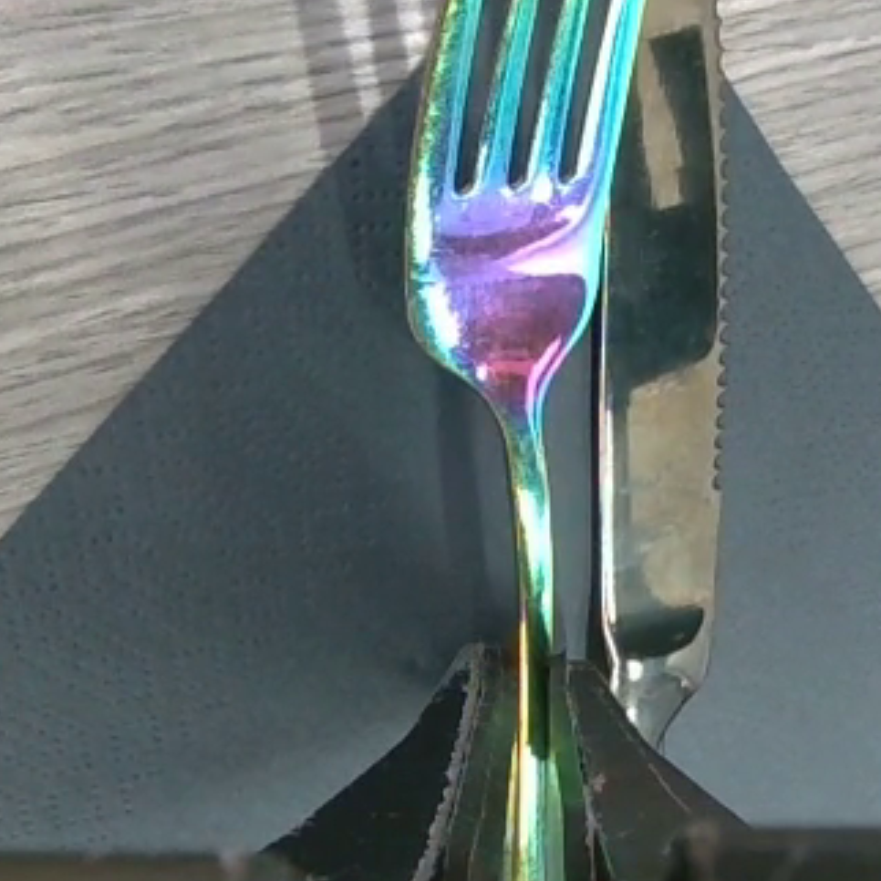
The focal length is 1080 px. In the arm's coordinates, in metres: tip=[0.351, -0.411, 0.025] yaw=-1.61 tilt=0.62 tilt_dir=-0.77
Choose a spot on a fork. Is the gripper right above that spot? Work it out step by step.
Fork: pixel (504, 244)
Where the gripper would land: (509, 660)
Gap right in the image ≈ -0.004 m
Gap up in the image ≈ 0.060 m
Image right, in the arm's axes = (cos(yaw), sin(yaw)) = (cos(-1.61), sin(-1.61)) = (-0.039, -0.999)
Image up, in the arm's axes = (-sin(yaw), cos(yaw)) = (0.999, -0.039)
Move = gap right × image right + gap up × image up = -0.004 × (-0.039, -0.999) + 0.060 × (0.999, -0.039) = (0.060, 0.002) m
Target = tip + move = (0.351, -0.411) + (0.060, 0.002) = (0.411, -0.409) m
Distance to move = √(0.060² + 0.002²) = 0.060 m
Lined up (within 0.02 m)? 0.060 ≥ 0.02, so no
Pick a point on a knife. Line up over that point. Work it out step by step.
Knife: pixel (663, 310)
Where the gripper would land: (509, 660)
Gap right in the image ≈ 0.019 m
Gap up in the image ≈ 0.050 m
Image right, in the arm's axes = (cos(yaw), sin(yaw)) = (cos(-1.61), sin(-1.61)) = (-0.039, -0.999)
Image up, in the arm's axes = (-sin(yaw), cos(yaw)) = (0.999, -0.039)
Move = gap right × image right + gap up × image up = 0.019 × (-0.039, -0.999) + 0.050 × (0.999, -0.039) = (0.049, -0.021) m
Target = tip + move = (0.351, -0.411) + (0.049, -0.021) = (0.400, -0.432) m
Distance to move = √(0.049² + (-0.021)²) = 0.053 m
Lined up before the move (within 0.02 m)? 0.053 ≥ 0.02, so no
